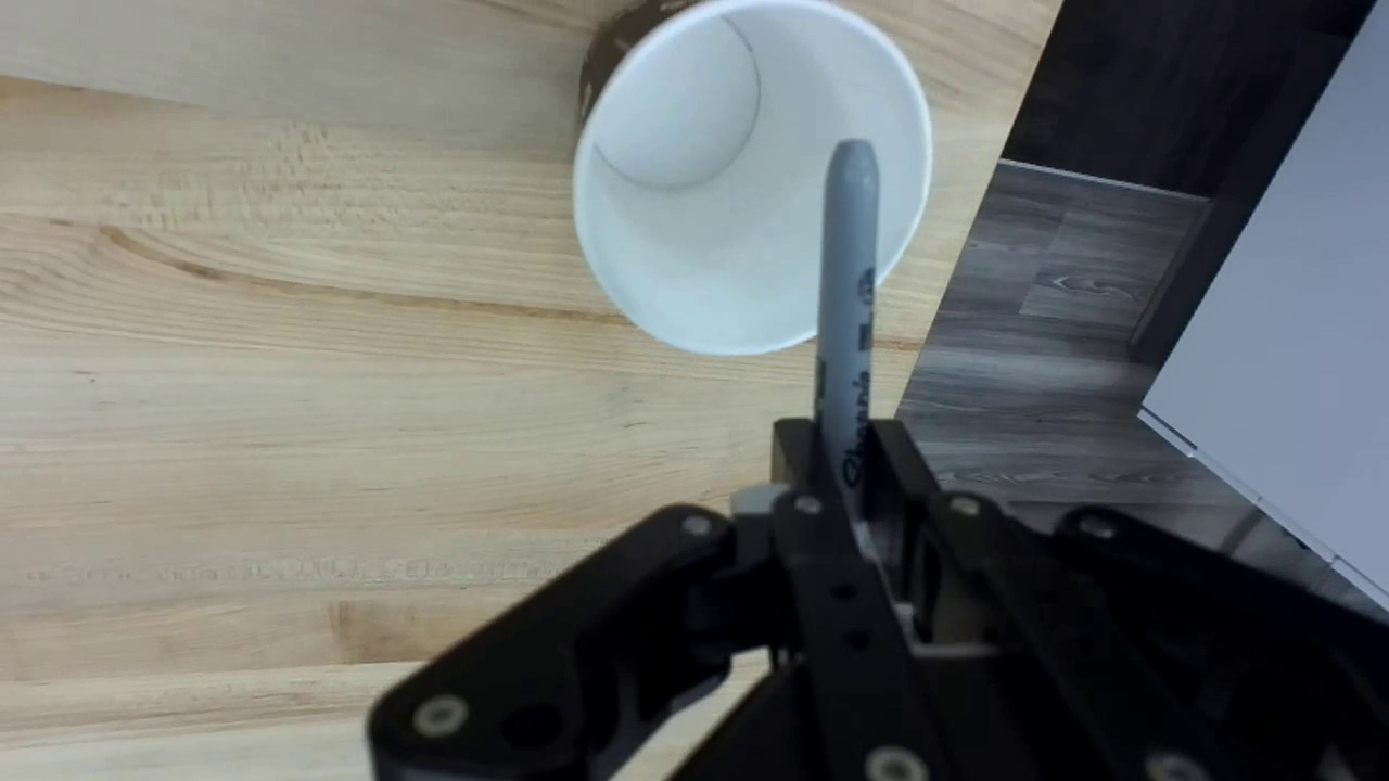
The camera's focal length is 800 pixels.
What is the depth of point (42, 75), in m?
0.231
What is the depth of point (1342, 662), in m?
0.093
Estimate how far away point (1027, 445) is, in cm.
171.8
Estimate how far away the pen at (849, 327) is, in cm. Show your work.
Physical span: about 1.0 cm
Edges: (818, 326), (871, 329)
Span in pixels = sqrt((871 - 818)^2 + (329 - 326)^2) = 53 px
Distance = focal length * physical span / span in pixels = 800 * 1.0 / 53 = 15.1 cm
